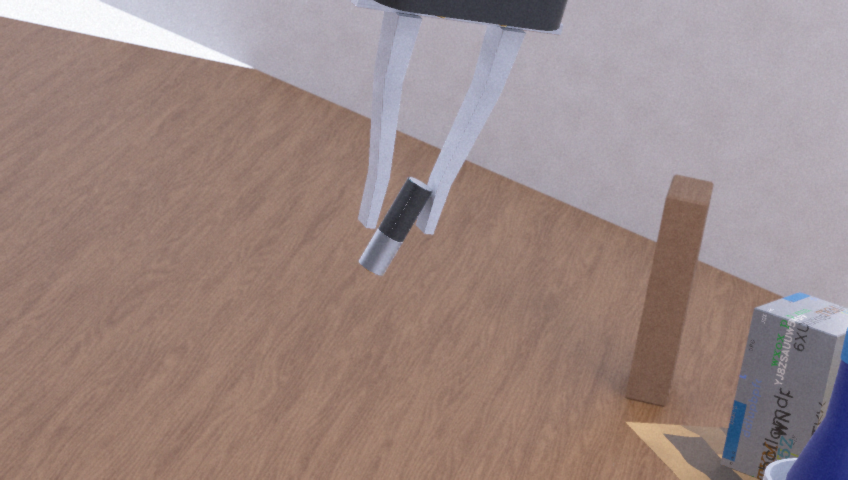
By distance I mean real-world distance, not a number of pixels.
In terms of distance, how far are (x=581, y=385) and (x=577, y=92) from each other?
1.194 m

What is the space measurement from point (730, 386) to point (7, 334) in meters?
1.237

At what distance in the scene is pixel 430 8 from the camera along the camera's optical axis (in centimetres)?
136.1

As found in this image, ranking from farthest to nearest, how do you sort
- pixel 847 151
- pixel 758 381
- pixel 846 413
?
pixel 847 151 > pixel 758 381 > pixel 846 413

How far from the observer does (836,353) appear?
1996mm

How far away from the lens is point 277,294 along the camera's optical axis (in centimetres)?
492.7

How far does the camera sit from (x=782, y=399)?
2018mm

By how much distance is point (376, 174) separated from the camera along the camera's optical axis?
55.38 inches

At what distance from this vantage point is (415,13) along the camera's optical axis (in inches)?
54.19

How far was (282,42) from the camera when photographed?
6.436 metres

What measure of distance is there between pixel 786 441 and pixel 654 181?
3666mm

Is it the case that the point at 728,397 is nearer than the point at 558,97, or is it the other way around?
the point at 728,397

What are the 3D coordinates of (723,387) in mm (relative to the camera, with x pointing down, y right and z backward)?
(250, 507, -4861)

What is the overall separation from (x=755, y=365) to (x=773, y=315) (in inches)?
1.56

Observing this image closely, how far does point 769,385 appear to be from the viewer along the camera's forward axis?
6.634 feet

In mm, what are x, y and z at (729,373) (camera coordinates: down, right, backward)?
(230, 526, -4942)

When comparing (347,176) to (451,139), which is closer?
(451,139)
